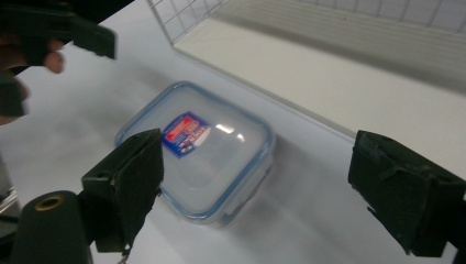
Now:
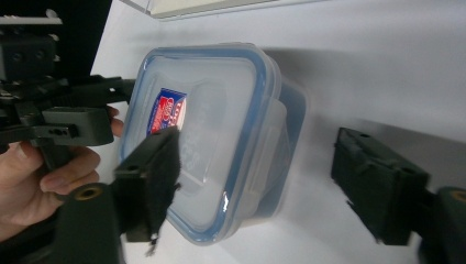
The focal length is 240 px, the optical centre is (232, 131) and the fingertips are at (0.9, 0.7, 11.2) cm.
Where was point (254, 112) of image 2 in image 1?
[256, 159]
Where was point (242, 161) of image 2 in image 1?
[240, 182]
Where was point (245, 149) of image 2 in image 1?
[244, 176]
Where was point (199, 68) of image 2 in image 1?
[226, 115]
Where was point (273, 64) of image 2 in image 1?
[275, 139]
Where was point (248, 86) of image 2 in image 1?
[258, 143]
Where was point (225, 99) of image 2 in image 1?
[240, 143]
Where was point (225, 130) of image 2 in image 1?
[234, 160]
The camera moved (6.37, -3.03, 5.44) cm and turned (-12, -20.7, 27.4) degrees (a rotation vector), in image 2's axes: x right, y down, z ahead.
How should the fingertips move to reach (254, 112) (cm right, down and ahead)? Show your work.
Same point in image 1: (256, 159)
Lens distortion: small
With the camera's turn undone = (256, 159) rotated by (12, 20.7, -27.4) degrees = (347, 72)
Disparity in x = 347 − 254 = 93 px
Pixels from centre = 347 − 232 = 115 px
Depth = (focal length × move right − pixels from centre × move ahead) ÷ disparity = (240 × 6.37 − 115 × 5.44) ÷ 93 = (1528.8 − 625.6) ÷ 93 = 903.2 ÷ 93 = 9.7 cm
Right of the camera = (x − centre x) × depth ÷ focal length = (254 − 232) × 9.7 ÷ 240 = 0.9 cm
Down from the camera = (y − centre y) × depth ÷ focal length = (112 − 131) × 9.7 ÷ 240 = -0.8 cm
From the fingertips = (right, down, depth) − fingertips = (0.9, -0.8, 9.7) − (0.9, 0.7, 11.2) = (0.0, -1.5, -1.5) cm
Would the fingertips close on that exact spot? no
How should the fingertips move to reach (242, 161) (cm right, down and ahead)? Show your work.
Same point in image 1: (240, 182)
Lens distortion: small
With the camera's turn undone = (240, 182) rotated by (12, 20.7, -27.4) degrees = (341, 103)
Disparity in x = 341 − 242 = 99 px
Pixels from centre = 341 − 232 = 109 px
Depth = (focal length × move right − pixels from centre × move ahead) ÷ disparity = (240 × 6.37 − 109 × 5.44) ÷ 99 = (1528.8 − 592.96) ÷ 99 = 935.84 ÷ 99 = 9.5 cm
Right of the camera = (x − centre x) × depth ÷ focal length = (242 − 232) × 9.5 ÷ 240 = 0.4 cm
Down from the camera = (y − centre y) × depth ÷ focal length = (161 − 131) × 9.5 ÷ 240 = 1.2 cm
From the fingertips = (right, down, depth) − fingertips = (0.4, 1.2, 9.5) − (0.9, 0.7, 11.2) = (-0.5, 0.5, -1.7) cm
Would the fingertips close on that exact spot? yes
